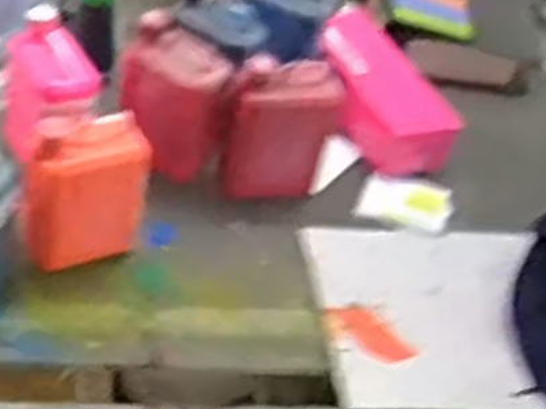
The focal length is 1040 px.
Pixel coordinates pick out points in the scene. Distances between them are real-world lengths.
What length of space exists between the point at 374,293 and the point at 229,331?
0.15 m

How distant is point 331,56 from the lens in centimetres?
129.4

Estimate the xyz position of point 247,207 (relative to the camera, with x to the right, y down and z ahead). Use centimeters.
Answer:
(-3.0, 0.4, 114.6)

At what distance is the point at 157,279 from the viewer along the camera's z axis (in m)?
1.03

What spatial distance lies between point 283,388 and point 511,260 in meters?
0.28

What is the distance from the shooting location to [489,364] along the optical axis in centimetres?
103.4

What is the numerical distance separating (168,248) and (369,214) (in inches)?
9.66

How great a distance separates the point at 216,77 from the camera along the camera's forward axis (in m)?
1.07

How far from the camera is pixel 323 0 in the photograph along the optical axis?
125.9 cm

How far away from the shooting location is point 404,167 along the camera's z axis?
1247mm

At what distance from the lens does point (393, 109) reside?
4.285ft

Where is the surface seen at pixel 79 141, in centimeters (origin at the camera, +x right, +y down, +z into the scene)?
(-17.8, -5.8, 94.9)

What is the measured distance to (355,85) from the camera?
1281 mm

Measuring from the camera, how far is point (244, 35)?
1.16 metres

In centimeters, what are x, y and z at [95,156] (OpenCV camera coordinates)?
(-16.3, -4.4, 95.1)
